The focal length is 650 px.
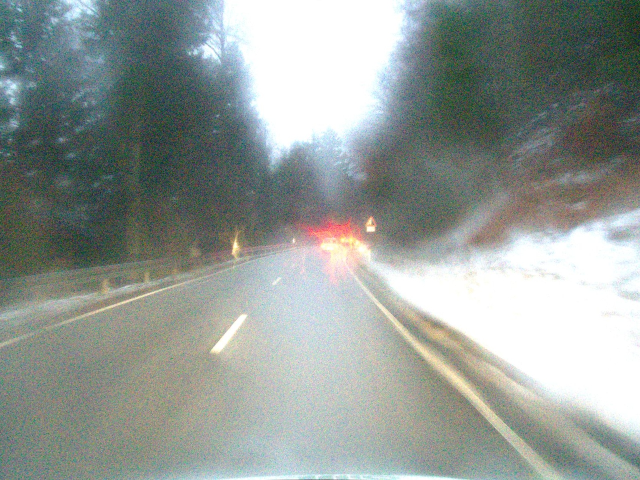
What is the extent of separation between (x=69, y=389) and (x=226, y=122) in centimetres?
4309

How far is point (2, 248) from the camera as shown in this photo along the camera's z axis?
65.3 ft

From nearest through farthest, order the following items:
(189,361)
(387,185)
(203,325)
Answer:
(189,361)
(203,325)
(387,185)

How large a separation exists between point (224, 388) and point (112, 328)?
4.52 meters

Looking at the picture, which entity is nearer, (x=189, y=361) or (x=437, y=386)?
(x=437, y=386)

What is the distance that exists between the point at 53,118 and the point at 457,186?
647 inches

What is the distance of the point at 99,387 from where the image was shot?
6.50 metres

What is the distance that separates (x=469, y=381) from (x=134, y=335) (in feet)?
17.5

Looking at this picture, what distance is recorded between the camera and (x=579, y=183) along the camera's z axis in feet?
50.8

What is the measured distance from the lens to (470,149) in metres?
26.8

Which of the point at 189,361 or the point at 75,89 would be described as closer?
the point at 189,361

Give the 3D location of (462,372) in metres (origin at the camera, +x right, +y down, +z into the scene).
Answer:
(1.62, 1.44, 7.37)

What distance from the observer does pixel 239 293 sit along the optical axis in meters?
17.0

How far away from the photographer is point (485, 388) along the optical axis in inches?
258

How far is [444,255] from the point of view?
2117cm

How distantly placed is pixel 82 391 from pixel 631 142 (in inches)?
530

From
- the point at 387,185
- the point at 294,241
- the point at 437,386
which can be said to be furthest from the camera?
the point at 294,241

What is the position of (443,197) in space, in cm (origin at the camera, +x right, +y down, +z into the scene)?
(555, -180, 2896)

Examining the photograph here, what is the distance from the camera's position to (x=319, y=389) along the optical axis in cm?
674

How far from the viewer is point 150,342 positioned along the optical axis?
9.08 metres

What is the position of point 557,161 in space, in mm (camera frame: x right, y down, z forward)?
(7548, -2386, 20570)

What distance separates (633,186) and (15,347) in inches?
438

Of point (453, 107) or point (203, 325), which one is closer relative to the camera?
point (203, 325)
